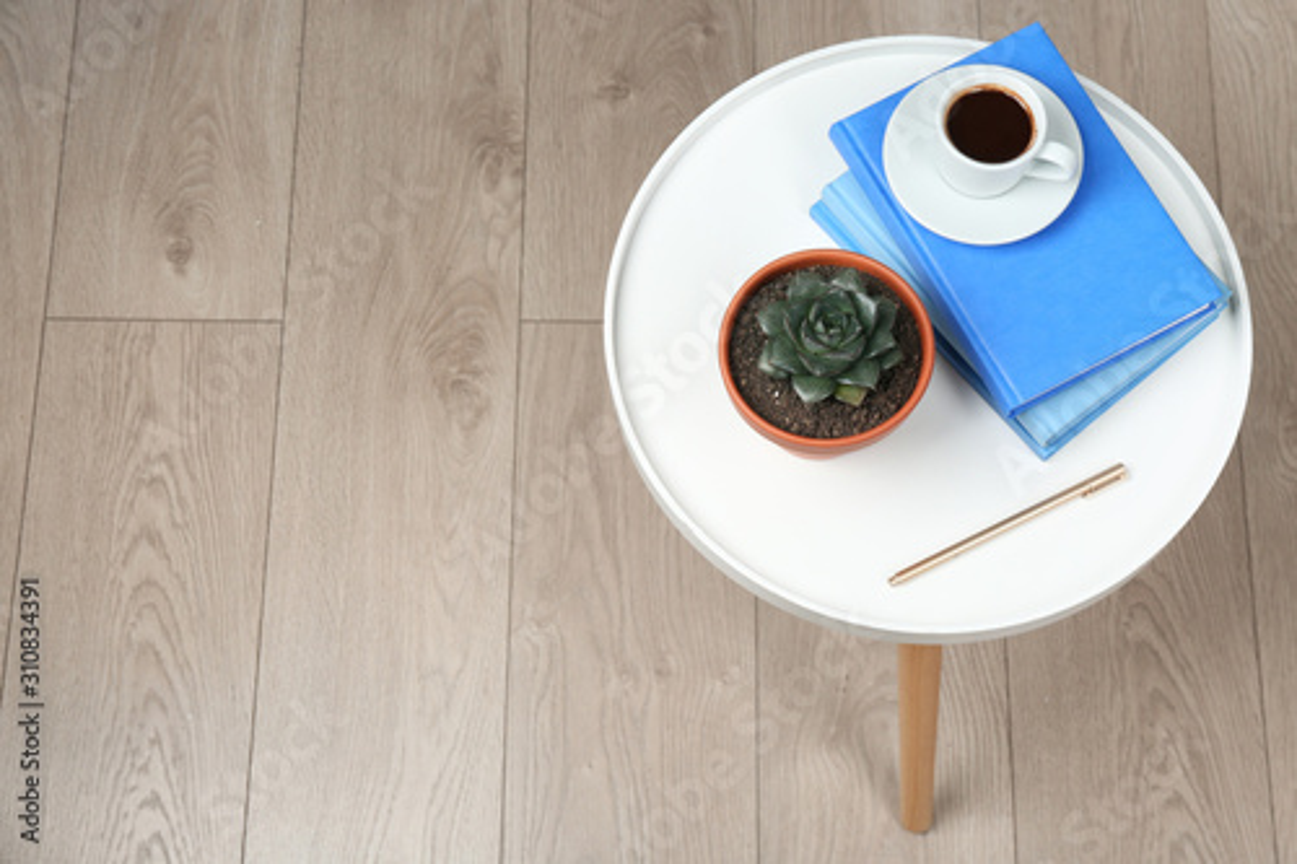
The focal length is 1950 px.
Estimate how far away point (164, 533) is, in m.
1.486
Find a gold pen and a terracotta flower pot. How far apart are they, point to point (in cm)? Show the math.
Gold pen: pixel (1012, 522), depth ≈ 110.2 cm
Terracotta flower pot: pixel (833, 263), depth ≈ 108.7 cm
Gap in the image plane ≈ 17.8 cm
Depth gap = 110.2 - 108.7 = 1.5 cm
Total distance = √(gap in the image plane² + depth gap²) = √(17.8² + 1.5²) = 17.9 cm
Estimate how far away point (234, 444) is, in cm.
150.5
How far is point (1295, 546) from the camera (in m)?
1.459
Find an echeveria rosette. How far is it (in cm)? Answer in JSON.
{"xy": [828, 336], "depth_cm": 103.5}
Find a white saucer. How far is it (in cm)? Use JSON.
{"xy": [958, 206], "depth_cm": 110.3}
